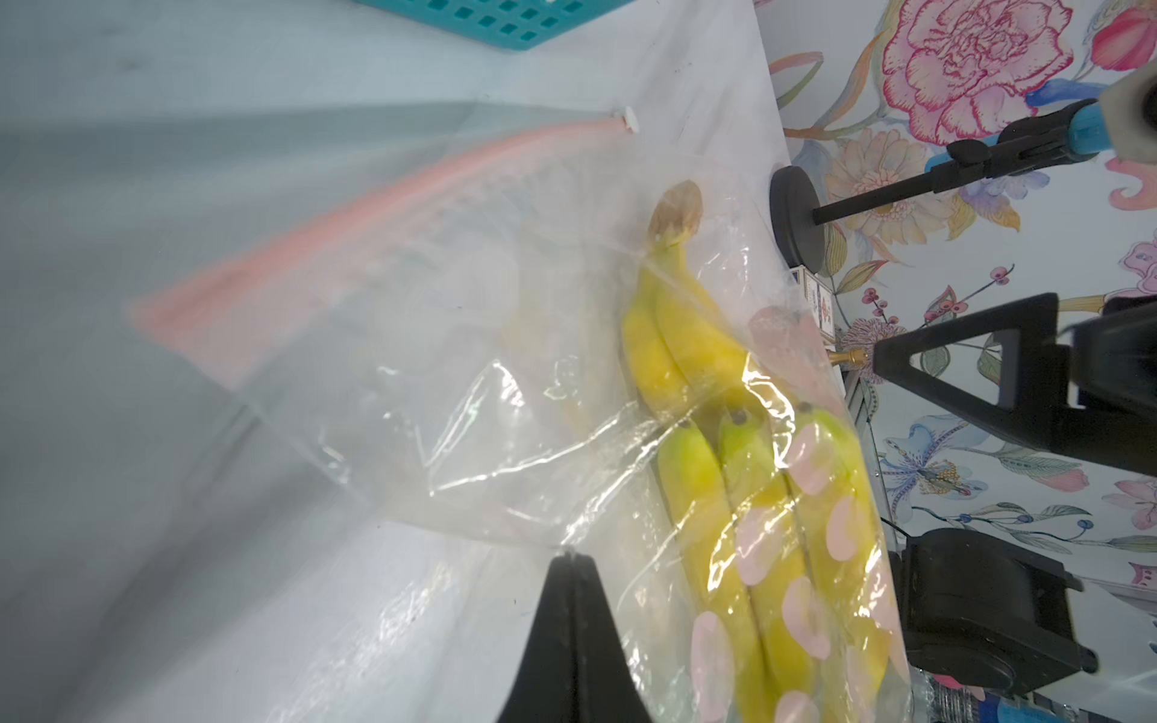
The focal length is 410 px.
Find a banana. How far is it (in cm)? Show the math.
Position in the image: (696, 505)
Endpoints: (688, 581), (735, 568)
Size in the image = √((735 − 688)² + (581 − 568)²) = 49 px
True size ≈ 2.3 cm
Depth = focal length × true size / size in the image = 410 × 2.3 / 49 = 19.2 cm
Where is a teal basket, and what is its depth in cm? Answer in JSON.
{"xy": [508, 23], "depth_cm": 16.2}
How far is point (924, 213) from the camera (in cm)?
47.0
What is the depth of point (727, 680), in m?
0.183
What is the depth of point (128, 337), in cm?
9.6
